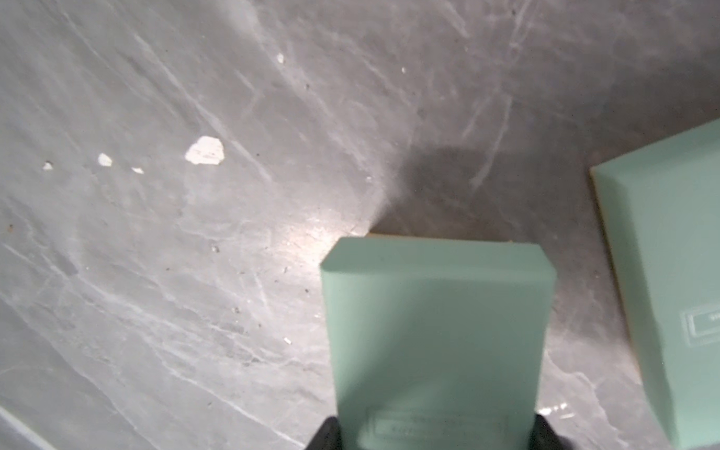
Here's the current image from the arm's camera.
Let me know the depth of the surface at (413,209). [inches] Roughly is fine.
Approximately 4in.

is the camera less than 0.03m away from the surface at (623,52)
Nope

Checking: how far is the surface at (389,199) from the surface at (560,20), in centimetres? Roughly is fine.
Close to 7cm.

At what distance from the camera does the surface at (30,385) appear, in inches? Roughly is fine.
I'd say 7in.

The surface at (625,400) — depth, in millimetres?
Somewhere near 112mm.

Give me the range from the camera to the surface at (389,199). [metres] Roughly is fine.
It's roughly 0.11m from the lens.

